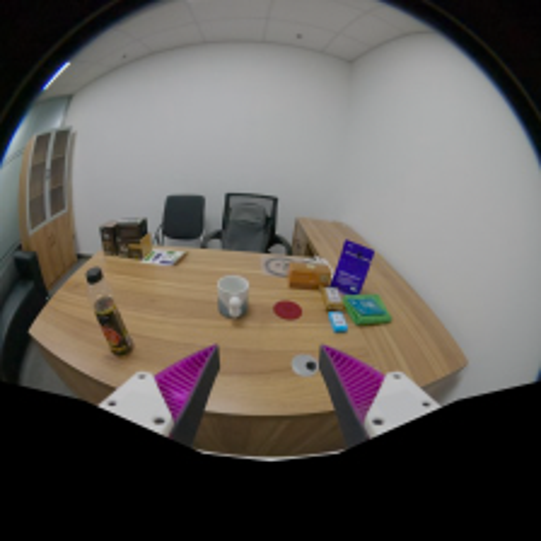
Depth reading at the white grey mug, in millimetres?

555

Give a pixel on a bottle, and its distance along the optical axis in millimetres.

(107, 317), 340 millimeters

Locate a purple card and estimate the distance from the camera (millimetres).

(356, 264), 743 millimeters

Report the point-to-point distance between the surface at (204, 102) and the surface at (100, 220). (Unit: millimetres)

1726

Please tell me the depth of the surface at (409, 269) as seen from the camera. (Unit: millimetres)

985

